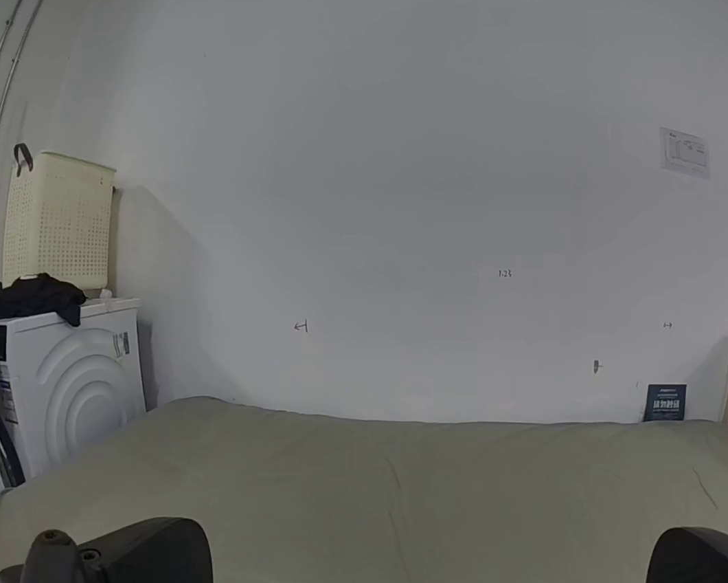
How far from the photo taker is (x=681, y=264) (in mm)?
1037

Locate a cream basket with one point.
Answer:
(60,216)

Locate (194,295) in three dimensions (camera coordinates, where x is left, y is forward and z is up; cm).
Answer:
(61.2, 134.0, -0.2)

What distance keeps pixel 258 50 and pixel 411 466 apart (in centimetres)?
147.2

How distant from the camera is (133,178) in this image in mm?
1383

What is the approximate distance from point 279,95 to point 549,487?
1.43m

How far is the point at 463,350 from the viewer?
3.858ft

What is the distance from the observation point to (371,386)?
48.31 inches

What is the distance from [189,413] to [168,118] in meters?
1.09

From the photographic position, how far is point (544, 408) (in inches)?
44.47

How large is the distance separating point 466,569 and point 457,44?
145.6 centimetres

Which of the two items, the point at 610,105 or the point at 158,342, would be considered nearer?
the point at 610,105

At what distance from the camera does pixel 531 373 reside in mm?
1138

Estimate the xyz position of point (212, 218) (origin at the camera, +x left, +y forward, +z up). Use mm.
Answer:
(537, 1320, 262)

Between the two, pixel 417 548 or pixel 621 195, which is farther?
pixel 621 195

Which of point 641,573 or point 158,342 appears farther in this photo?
point 158,342

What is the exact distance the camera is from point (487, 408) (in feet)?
3.81

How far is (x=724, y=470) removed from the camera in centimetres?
59.7
